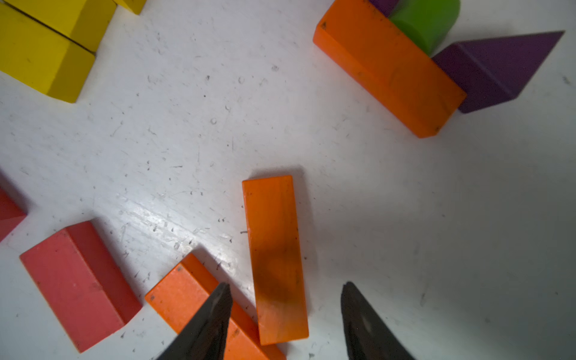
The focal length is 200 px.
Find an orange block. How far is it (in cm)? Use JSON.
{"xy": [358, 38], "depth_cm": 11.0}
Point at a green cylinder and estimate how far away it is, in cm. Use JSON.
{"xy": [424, 19], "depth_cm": 11.0}
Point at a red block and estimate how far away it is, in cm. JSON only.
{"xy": [73, 269], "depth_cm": 11.0}
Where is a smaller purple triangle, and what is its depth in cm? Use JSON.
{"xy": [490, 66], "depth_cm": 10.1}
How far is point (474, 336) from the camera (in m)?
0.137
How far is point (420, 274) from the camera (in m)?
0.133
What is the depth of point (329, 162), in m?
0.127
